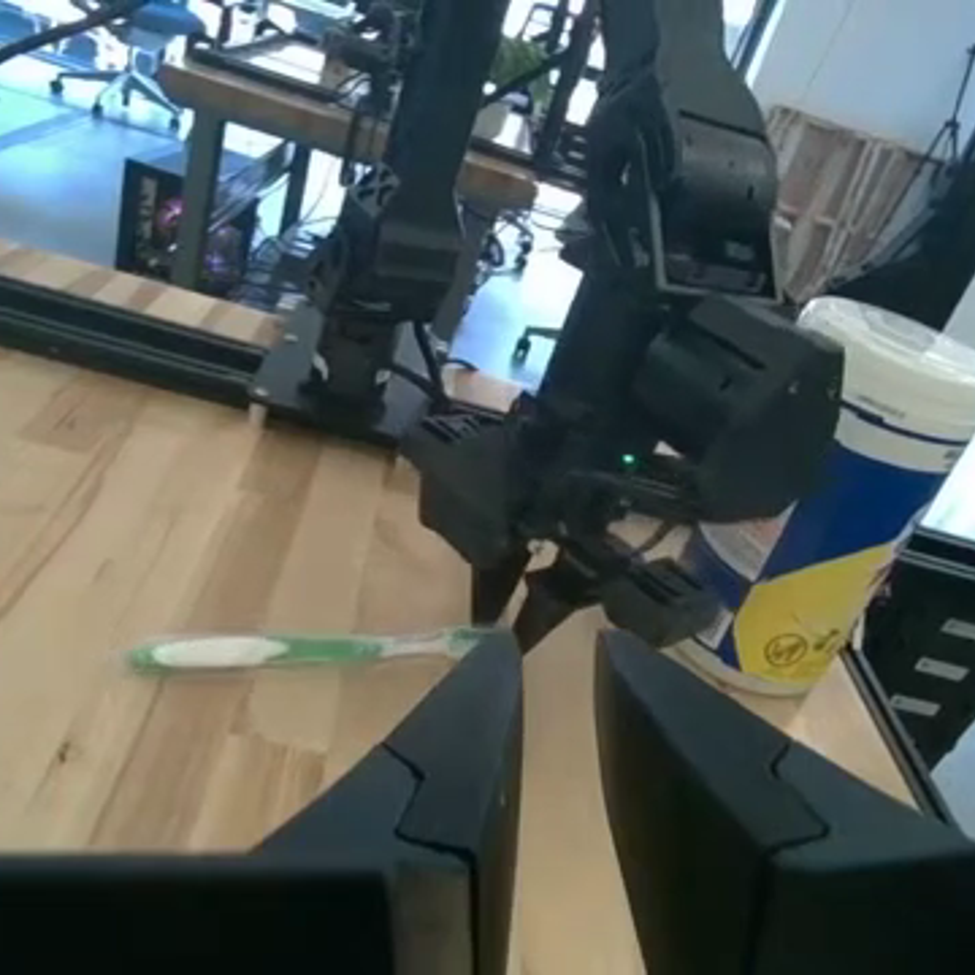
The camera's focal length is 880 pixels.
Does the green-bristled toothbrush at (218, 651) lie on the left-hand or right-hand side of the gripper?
The answer is left.

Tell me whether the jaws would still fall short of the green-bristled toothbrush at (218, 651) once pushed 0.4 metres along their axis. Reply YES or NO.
NO

